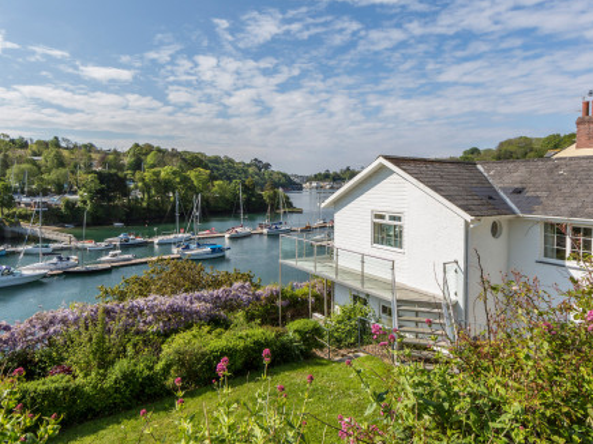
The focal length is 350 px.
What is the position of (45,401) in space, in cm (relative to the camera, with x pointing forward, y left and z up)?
(699, 510, -361)

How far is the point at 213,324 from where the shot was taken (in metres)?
12.5

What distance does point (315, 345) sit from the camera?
1123cm

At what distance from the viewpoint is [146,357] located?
8460 mm

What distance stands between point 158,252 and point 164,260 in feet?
106

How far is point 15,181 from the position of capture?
74.0m

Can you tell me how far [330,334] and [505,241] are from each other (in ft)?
20.1

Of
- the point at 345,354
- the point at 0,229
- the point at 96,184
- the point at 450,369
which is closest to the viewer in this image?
the point at 450,369

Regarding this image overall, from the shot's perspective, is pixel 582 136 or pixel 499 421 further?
pixel 582 136

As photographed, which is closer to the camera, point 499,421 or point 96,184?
point 499,421

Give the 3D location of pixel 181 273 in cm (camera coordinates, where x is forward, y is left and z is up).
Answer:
(1506, 502, -220)

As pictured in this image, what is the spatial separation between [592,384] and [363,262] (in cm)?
908

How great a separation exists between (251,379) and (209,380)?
105 centimetres

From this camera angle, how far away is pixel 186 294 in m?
13.1

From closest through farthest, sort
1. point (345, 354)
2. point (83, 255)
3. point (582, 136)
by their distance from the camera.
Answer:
point (345, 354)
point (582, 136)
point (83, 255)

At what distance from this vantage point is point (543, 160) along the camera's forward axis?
40.7 feet

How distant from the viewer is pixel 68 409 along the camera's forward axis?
23.7 ft

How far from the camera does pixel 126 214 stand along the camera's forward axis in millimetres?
74003

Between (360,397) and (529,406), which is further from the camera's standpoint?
(360,397)

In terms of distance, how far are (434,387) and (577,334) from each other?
1.51 meters

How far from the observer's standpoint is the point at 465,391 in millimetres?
2694

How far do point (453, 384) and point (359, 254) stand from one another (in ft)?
29.5

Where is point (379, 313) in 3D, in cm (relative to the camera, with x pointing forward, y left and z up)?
(1221, -266, -301)
